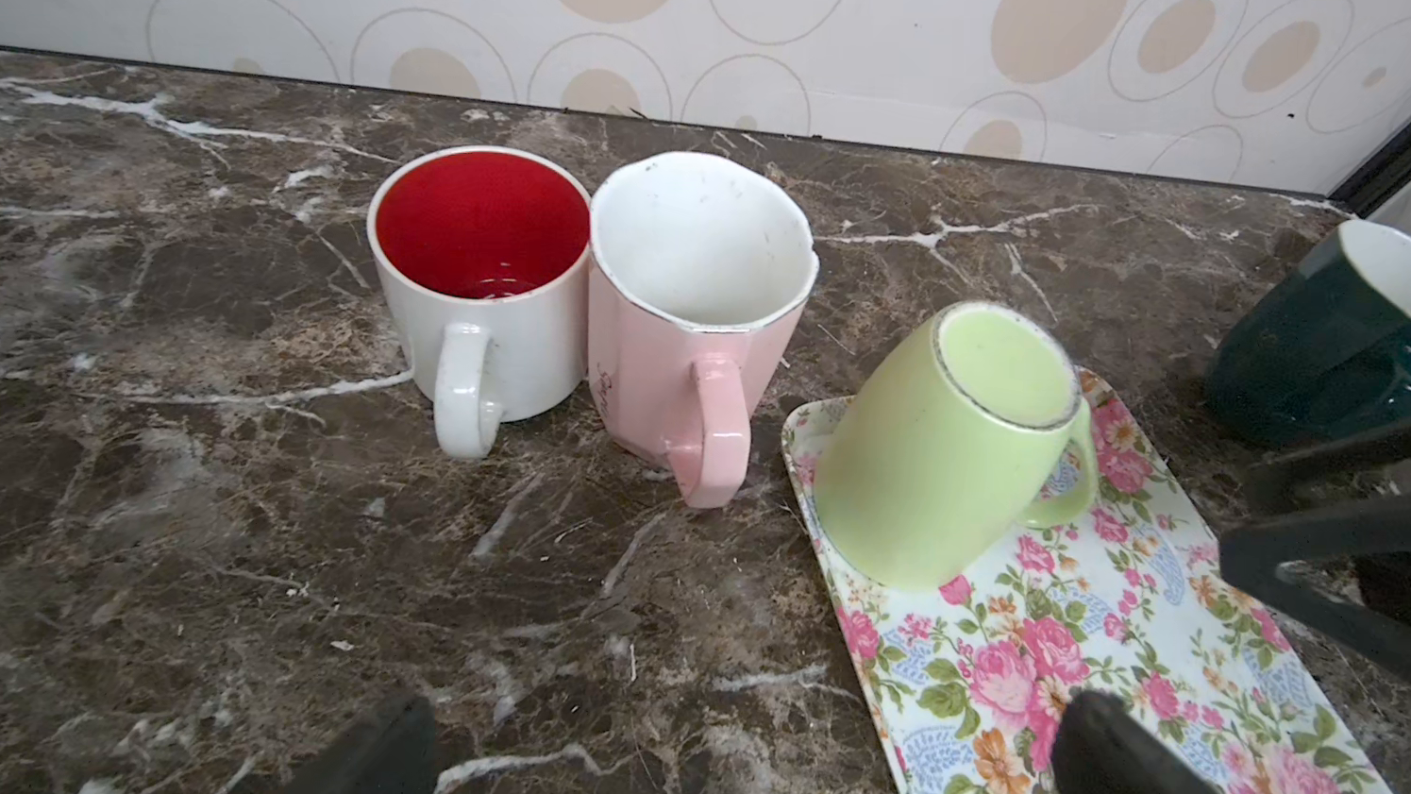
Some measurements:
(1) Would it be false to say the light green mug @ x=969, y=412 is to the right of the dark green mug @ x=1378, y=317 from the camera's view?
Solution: yes
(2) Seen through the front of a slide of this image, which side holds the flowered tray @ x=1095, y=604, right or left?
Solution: right
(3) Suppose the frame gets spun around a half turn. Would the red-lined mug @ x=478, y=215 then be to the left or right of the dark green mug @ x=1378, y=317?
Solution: right
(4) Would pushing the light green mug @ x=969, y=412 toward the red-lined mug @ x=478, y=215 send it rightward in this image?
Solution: no
